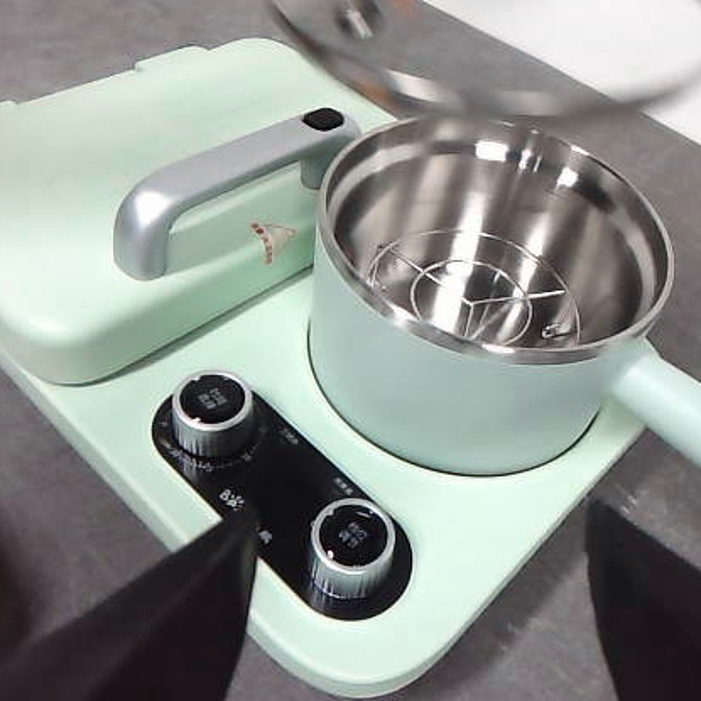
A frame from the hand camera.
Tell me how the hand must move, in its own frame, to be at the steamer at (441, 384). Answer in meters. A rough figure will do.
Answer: Shift 0.01 meters right, 0.05 meters down and 0.17 meters forward.
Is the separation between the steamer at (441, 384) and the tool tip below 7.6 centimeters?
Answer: No.
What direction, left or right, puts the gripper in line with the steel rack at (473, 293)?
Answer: Should be right.
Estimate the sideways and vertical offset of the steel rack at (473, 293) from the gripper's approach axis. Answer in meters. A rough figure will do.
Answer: Go 0.03 meters right and 0.04 meters down.
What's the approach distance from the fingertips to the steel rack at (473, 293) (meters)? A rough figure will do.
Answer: It's 0.27 meters.
